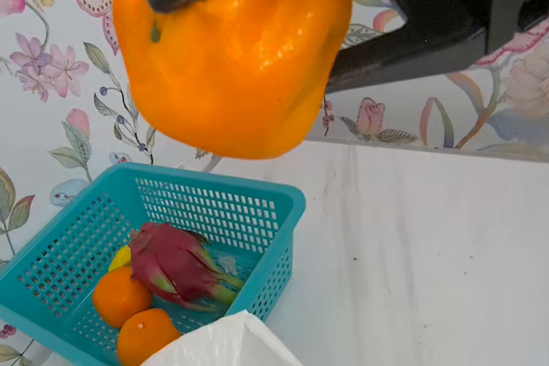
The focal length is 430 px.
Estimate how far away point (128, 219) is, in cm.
67.2
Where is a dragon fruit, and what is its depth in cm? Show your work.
Location: (176, 267)
Endpoints: (163, 298), (202, 240)
Span in pixels = √((202 − 163)² + (298 − 240)²) = 70 px
True span ≈ 7.9 cm
Distance = focal length × true span ÷ span in pixels = 430 × 7.9 ÷ 70 = 48.5 cm
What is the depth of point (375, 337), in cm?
44.6
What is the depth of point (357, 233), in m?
0.550
